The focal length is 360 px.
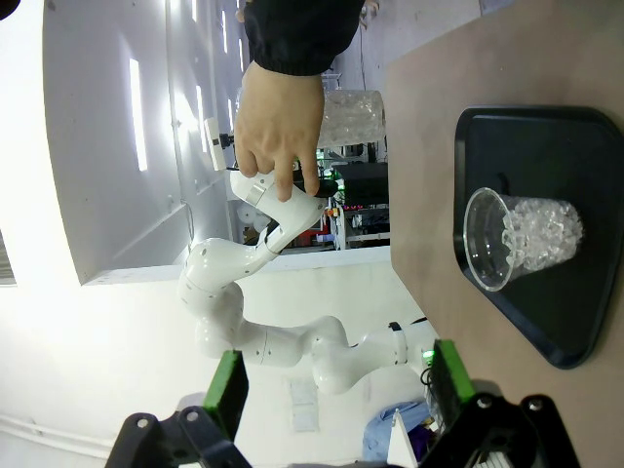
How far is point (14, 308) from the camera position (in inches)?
51.28

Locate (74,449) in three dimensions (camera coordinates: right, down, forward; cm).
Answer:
(-125.4, 111.2, 140.0)

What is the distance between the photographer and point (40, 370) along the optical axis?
1.352 metres

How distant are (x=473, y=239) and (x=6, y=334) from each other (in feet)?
6.683

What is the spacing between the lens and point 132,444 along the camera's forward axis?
0.279 feet

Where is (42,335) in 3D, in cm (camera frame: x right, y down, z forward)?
(-125.2, 43.1, 132.3)

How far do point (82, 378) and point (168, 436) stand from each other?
170.3 cm

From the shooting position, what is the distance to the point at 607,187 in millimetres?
244

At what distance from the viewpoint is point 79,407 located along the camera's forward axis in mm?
1380

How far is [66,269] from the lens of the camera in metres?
1.323

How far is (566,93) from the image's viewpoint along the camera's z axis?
0.279 meters

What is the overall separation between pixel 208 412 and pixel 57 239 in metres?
1.607

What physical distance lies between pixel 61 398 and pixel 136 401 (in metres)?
0.474

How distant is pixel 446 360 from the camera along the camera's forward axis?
12.3cm

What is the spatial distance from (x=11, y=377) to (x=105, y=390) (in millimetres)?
704

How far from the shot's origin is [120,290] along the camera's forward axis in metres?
1.284

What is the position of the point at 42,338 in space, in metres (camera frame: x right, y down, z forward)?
(-1.257, 0.447, 1.326)
